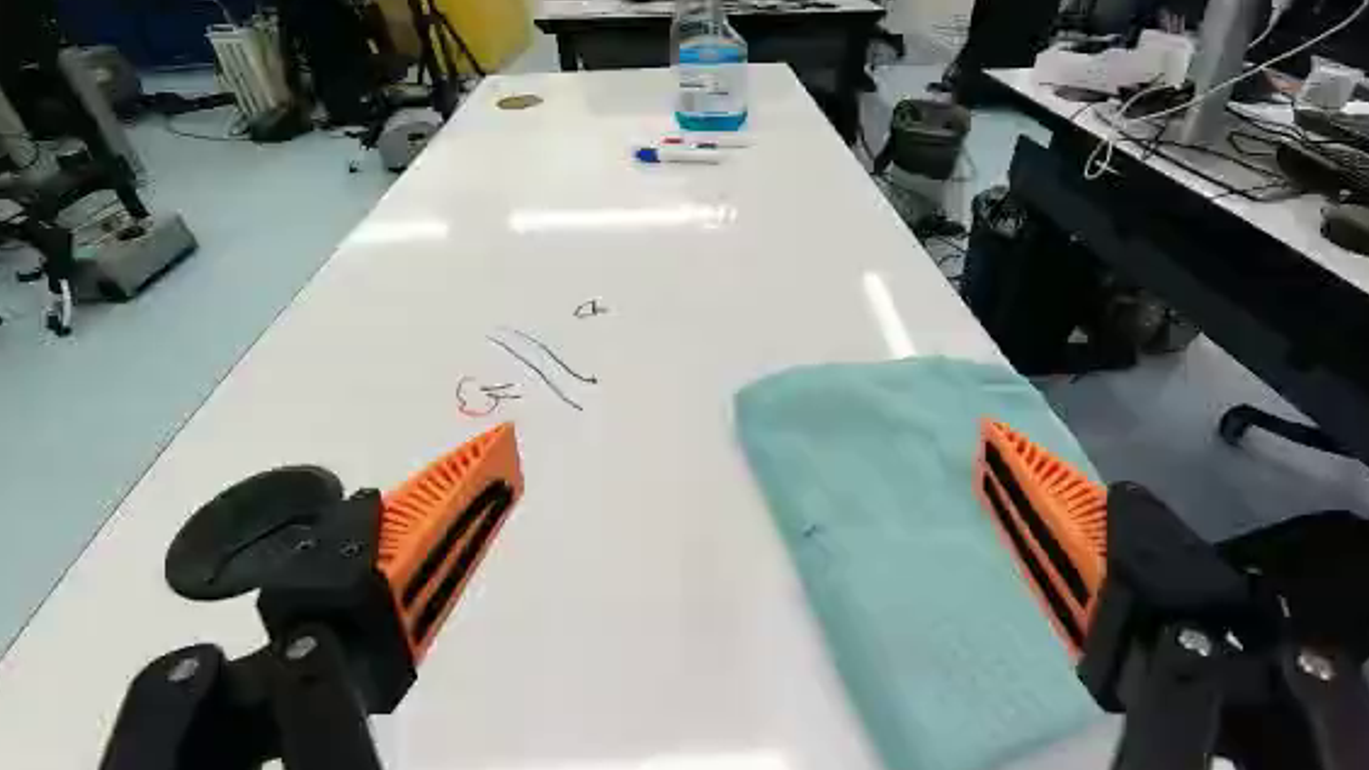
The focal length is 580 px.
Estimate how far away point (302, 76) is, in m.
3.204
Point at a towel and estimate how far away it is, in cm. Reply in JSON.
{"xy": [901, 579], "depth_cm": 29.1}
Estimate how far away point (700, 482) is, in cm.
36.2
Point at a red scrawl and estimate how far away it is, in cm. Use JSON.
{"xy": [484, 397], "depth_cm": 42.4}
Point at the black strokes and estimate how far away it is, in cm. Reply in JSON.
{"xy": [542, 367], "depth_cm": 45.1}
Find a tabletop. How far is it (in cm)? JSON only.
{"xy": [574, 579], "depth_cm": 31.0}
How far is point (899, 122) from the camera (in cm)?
220.8
